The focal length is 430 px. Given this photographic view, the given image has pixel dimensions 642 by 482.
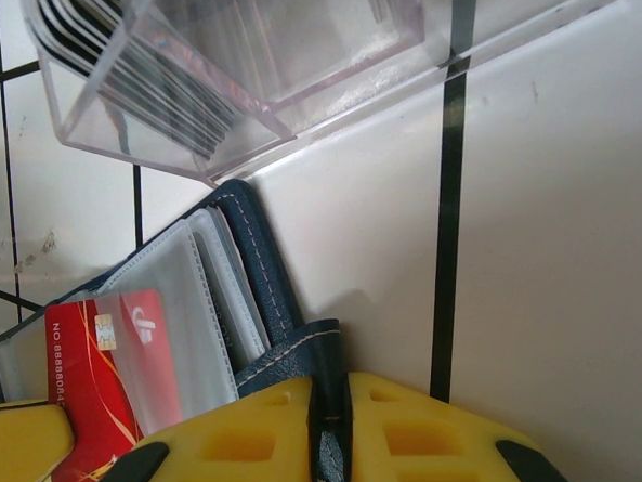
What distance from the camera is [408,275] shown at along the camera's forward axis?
0.083 metres

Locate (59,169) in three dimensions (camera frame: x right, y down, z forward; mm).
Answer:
(-100, -27, 162)

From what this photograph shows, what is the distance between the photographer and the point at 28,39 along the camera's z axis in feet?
0.546

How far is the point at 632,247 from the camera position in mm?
62

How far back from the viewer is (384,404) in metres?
0.075

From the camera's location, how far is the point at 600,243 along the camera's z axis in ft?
0.212

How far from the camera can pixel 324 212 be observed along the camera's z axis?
0.306 ft

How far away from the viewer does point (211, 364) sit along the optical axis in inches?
4.11

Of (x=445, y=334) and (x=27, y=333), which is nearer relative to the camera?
(x=445, y=334)

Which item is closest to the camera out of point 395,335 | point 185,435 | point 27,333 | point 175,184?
point 185,435

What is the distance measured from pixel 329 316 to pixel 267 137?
0.042m

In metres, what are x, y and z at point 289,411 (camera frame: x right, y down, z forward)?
(-0.005, 0.029, 0.074)

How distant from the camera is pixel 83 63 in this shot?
60 mm

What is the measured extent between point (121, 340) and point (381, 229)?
0.086 meters

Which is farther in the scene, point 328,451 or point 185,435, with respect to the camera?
point 328,451

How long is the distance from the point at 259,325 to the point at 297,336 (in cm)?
1.1

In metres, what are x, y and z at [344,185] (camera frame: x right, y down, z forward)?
(0.005, -0.012, 0.090)

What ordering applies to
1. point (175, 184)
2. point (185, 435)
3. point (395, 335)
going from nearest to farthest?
point (185, 435) < point (395, 335) < point (175, 184)

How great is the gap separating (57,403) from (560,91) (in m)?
0.159

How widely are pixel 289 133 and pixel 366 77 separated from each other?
21mm

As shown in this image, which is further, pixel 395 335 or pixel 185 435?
pixel 395 335

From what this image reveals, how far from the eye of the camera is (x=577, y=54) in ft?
0.210

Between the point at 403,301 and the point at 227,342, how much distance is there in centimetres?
4.5
